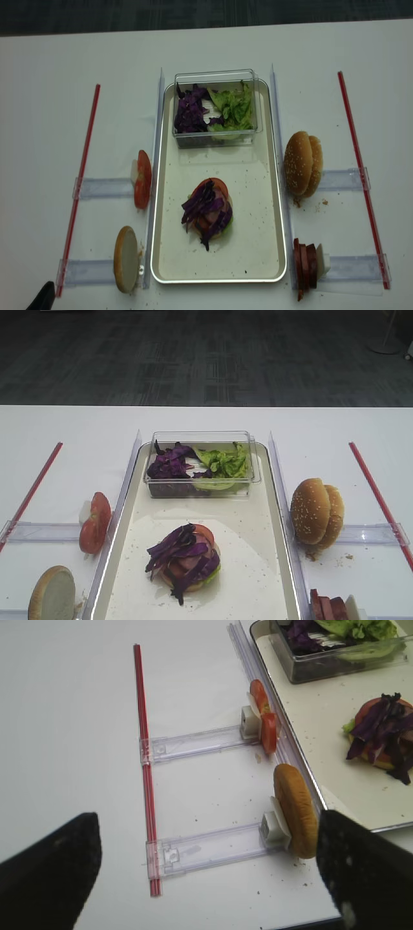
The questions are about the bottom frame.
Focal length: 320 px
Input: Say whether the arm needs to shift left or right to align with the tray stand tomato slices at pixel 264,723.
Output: right
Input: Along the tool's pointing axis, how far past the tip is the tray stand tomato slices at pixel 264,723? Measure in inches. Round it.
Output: 10 in
